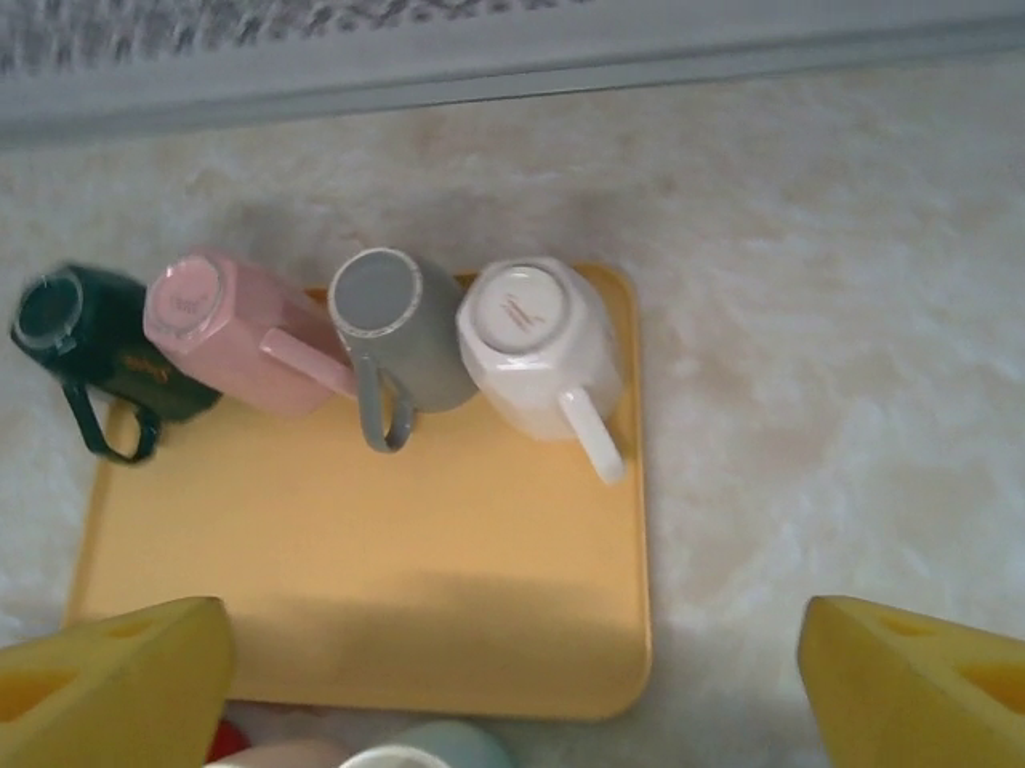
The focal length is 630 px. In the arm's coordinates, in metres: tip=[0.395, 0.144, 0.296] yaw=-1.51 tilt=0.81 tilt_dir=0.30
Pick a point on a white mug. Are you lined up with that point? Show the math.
White mug: at (538, 351)
Going straight down, the gripper lands at: (633, 611)
Error right in the image ~ -0.029 m
Error up in the image ~ 0.114 m
Image right, in the arm's axes = (cos(yaw), sin(yaw)) = (cos(-1.51), sin(-1.51)) = (0.061, -0.998)
Image up, in the arm's axes = (-sin(yaw), cos(yaw)) = (0.998, 0.061)
Move = error right * image right + error up * image up = -0.029 * (0.061, -0.998) + 0.114 * (0.998, 0.061) = (0.112, 0.036) m
Goal = tip + move = (0.395, 0.144) + (0.112, 0.036) = (0.507, 0.180) m
Distance to move = sqrt(0.112**2 + 0.036**2) = 0.118 m
Lined up (within 0.02 m)? 0.118 >= 0.02, so no
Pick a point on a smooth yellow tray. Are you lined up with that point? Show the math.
Smooth yellow tray: at (460, 572)
Going straight down, the gripper lands at: (633, 611)
Error right in the image ~ -0.101 m
Error up in the image ~ 0.023 m
Image right, in the arm's axes = (cos(yaw), sin(yaw)) = (cos(-1.51), sin(-1.51)) = (0.061, -0.998)
Image up, in the arm's axes = (-sin(yaw), cos(yaw)) = (0.998, 0.061)
Move = error right * image right + error up * image up = -0.101 * (0.061, -0.998) + 0.023 * (0.998, 0.061) = (0.017, 0.102) m
Goal = tip + move = (0.395, 0.144) + (0.017, 0.102) = (0.412, 0.246) m
Distance to move = sqrt(0.017**2 + 0.102**2) = 0.103 m
Lined up (within 0.02 m)? 0.103 >= 0.02, so no
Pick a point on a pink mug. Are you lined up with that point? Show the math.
Pink mug: at (241, 328)
Going straight down, the gripper lands at: (633, 611)
Error right in the image ~ -0.193 m
Error up in the image ~ 0.146 m
Image right, in the arm's axes = (cos(yaw), sin(yaw)) = (cos(-1.51), sin(-1.51)) = (0.061, -0.998)
Image up, in the arm's axes = (-sin(yaw), cos(yaw)) = (0.998, 0.061)
Move = error right * image right + error up * image up = -0.193 * (0.061, -0.998) + 0.146 * (0.998, 0.061) = (0.134, 0.202) m
Goal = tip + move = (0.395, 0.144) + (0.134, 0.202) = (0.529, 0.346) m
Distance to move = sqrt(0.134**2 + 0.202**2) = 0.242 m
Lined up (within 0.02 m)? 0.242 >= 0.02, so no
